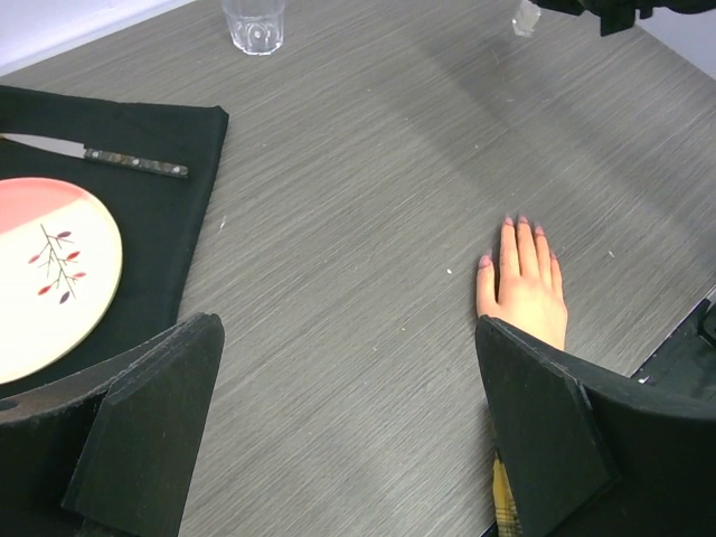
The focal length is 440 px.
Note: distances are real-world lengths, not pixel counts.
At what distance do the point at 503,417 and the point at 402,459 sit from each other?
0.278m

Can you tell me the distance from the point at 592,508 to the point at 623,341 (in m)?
0.421

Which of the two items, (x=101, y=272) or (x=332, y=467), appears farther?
(x=101, y=272)

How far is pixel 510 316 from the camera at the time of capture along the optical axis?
15.79 inches

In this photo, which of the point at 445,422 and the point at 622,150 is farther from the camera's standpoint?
the point at 622,150

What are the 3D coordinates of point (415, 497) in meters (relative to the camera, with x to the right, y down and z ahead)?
(0.047, 0.188, 0.362)

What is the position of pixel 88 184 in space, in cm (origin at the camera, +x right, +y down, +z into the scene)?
(-28.1, -9.0, 45.3)

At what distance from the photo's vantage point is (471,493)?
36.6 centimetres

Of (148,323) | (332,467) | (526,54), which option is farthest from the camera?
(526,54)

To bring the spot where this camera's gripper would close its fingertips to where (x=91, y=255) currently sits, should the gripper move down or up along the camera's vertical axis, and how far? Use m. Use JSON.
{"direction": "up", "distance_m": 0.033}

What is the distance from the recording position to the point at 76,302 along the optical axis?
39.4cm

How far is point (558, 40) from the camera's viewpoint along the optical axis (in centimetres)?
61.7

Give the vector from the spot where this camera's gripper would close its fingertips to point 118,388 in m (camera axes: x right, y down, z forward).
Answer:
(-0.045, 0.005, -0.063)

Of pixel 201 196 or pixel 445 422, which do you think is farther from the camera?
pixel 201 196

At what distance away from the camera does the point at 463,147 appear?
0.521m

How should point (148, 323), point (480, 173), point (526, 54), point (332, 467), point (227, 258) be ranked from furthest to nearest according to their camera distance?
point (526, 54) → point (480, 173) → point (227, 258) → point (148, 323) → point (332, 467)

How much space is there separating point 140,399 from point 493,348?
0.309 feet

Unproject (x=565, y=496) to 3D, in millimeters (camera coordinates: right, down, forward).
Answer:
(41, 45, 87)

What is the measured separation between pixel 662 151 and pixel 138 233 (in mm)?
621

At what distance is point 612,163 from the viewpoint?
1.737 feet

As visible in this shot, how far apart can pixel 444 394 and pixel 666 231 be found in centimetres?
32.8

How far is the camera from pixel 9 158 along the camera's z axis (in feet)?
1.503

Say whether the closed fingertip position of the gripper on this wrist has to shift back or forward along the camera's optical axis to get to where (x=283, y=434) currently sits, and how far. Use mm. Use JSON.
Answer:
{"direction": "forward", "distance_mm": 225}

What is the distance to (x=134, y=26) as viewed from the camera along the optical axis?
0.562 meters

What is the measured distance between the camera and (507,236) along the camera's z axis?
45.1cm

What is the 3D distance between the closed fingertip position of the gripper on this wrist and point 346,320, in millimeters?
273

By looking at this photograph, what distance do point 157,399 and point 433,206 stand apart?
1.359ft
